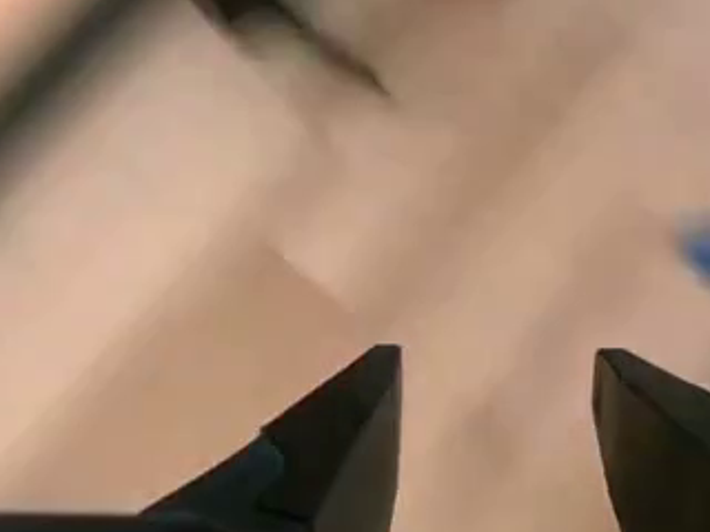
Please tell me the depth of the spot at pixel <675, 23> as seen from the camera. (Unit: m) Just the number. 0.304
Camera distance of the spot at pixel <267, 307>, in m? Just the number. 0.324
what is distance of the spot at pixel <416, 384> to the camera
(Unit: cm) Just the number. 29.6
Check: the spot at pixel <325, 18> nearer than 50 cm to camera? yes
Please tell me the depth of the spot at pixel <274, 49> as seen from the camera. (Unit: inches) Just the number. 14.2
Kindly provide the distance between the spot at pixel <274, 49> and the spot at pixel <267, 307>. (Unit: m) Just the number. 0.130
